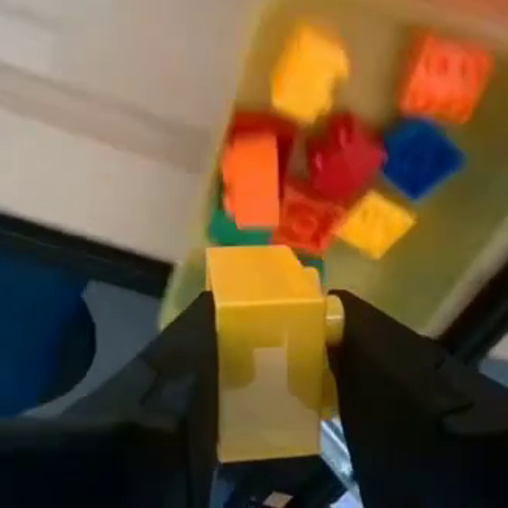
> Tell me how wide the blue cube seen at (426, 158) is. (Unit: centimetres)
roughly 3.3 centimetres
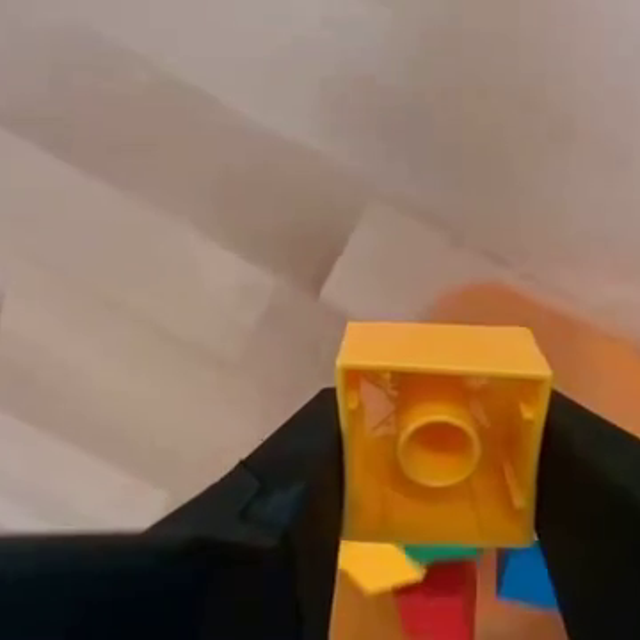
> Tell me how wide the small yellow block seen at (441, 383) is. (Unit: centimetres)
roughly 3.0 centimetres
